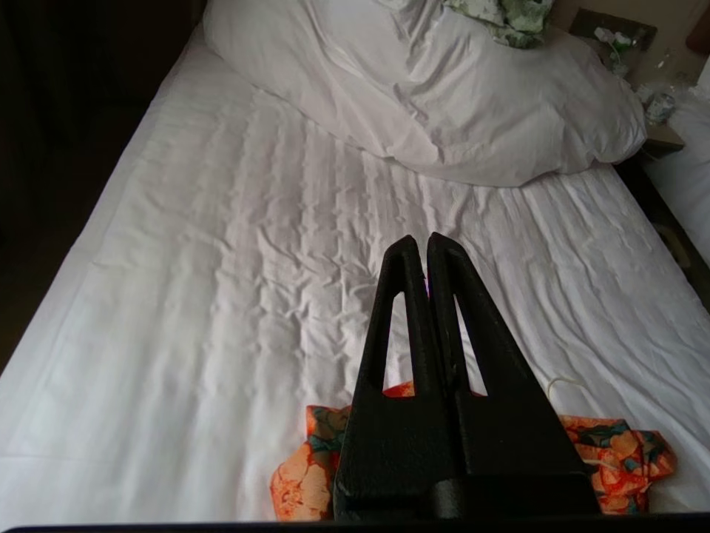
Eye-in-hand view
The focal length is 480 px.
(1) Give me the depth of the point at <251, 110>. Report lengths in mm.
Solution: 1079
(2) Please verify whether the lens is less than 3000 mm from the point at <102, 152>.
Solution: Yes
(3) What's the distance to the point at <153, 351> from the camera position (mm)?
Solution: 635
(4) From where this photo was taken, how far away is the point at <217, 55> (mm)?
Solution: 1193
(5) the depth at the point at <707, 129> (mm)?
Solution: 1603
